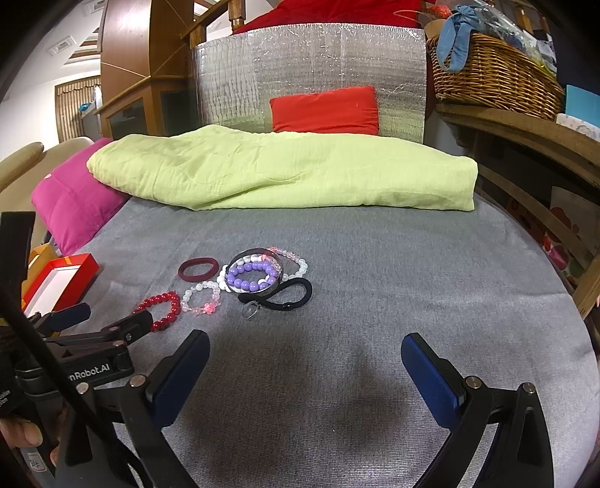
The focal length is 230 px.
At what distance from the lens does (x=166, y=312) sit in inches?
8.44

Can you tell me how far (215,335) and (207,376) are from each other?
0.04m

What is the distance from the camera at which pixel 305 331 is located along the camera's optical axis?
191 mm

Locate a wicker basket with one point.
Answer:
[495,71]

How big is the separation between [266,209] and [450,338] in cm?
33.1

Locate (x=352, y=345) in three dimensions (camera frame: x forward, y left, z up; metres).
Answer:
(0.177, -0.039, -0.065)

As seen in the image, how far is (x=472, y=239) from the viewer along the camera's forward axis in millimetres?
290

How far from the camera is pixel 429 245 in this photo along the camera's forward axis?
279 mm

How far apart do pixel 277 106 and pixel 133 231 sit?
0.72 meters

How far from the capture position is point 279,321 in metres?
0.20

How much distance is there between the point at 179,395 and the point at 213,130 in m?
0.77

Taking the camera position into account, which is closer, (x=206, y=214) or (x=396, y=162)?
(x=396, y=162)

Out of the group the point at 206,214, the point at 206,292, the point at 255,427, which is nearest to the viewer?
the point at 255,427

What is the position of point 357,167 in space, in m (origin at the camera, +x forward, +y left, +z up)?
(0.365, -0.091, 0.167)

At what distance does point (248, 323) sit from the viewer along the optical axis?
199mm

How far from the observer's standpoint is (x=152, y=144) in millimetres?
429

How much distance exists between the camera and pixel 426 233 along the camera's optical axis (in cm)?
30.2
